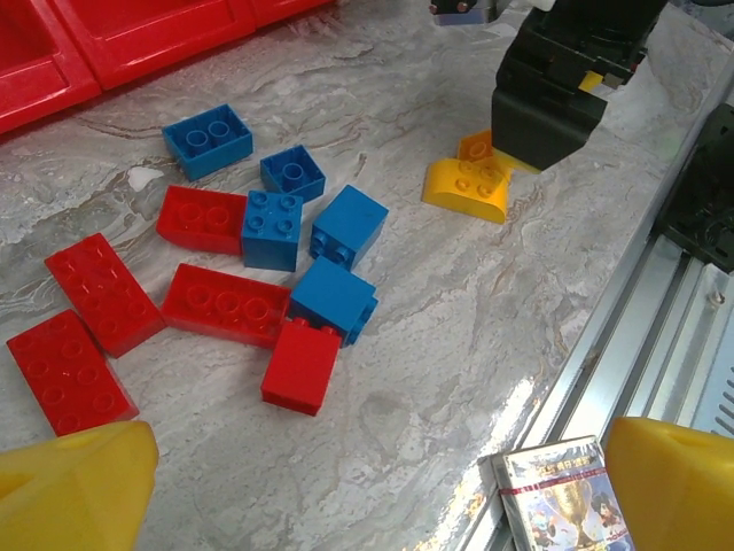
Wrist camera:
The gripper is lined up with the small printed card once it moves 3.9 inches right and 5.5 inches down.
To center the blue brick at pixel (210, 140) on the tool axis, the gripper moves 4.4 inches left and 1.0 inches up.
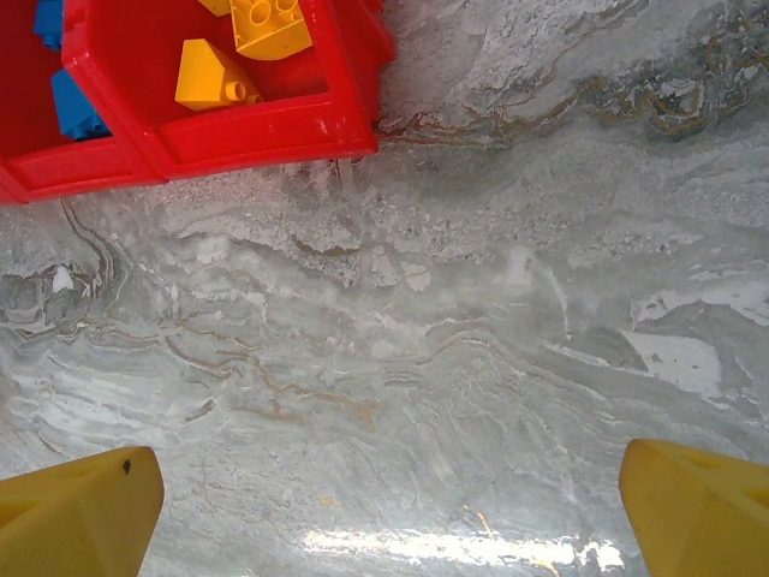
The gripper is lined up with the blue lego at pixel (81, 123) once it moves 6.9 inches left and 1.7 inches up.
